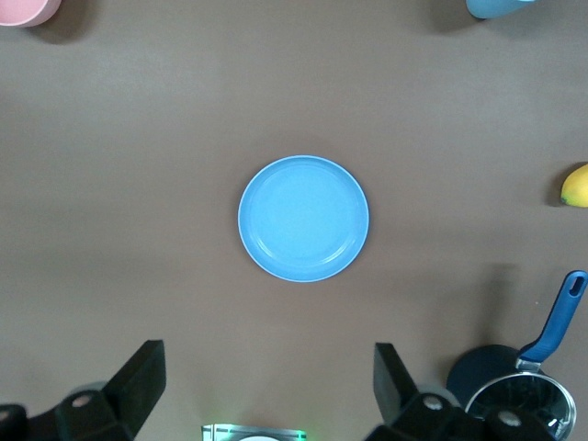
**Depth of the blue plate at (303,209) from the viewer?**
55.9 cm

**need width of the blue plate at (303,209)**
20.1 cm

